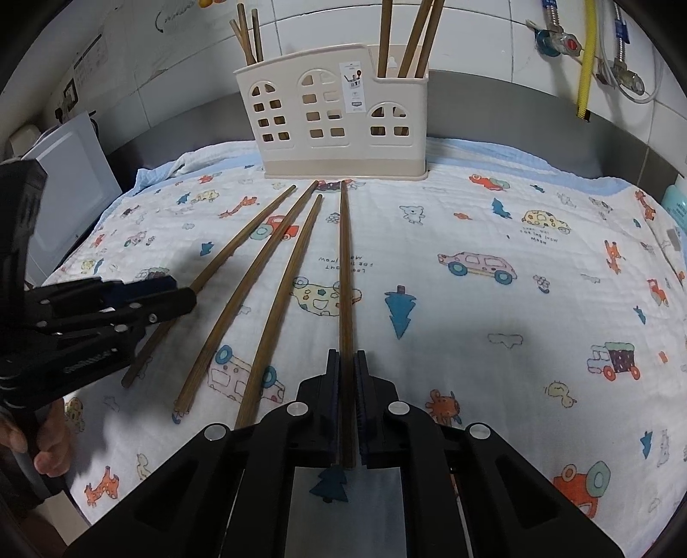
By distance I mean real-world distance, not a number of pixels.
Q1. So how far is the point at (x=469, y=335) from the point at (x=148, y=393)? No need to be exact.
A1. About 198 mm.

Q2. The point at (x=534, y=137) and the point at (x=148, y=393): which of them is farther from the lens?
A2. I think the point at (x=534, y=137).

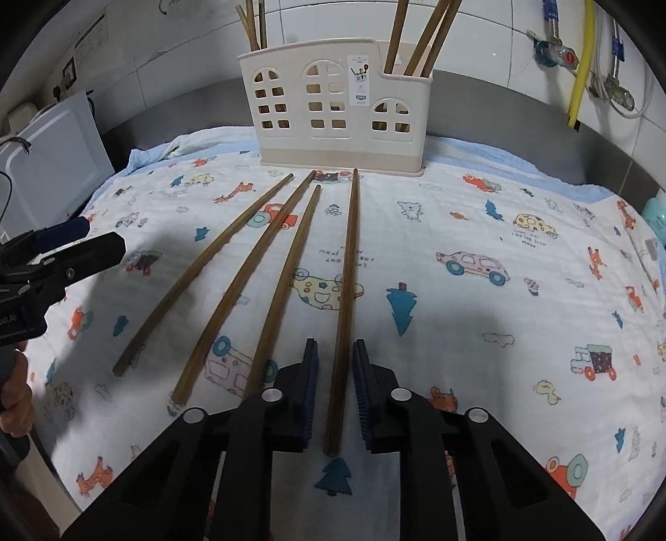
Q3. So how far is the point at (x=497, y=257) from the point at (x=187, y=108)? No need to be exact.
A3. About 501 mm.

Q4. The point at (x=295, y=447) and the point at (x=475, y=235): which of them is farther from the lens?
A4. I think the point at (x=475, y=235).

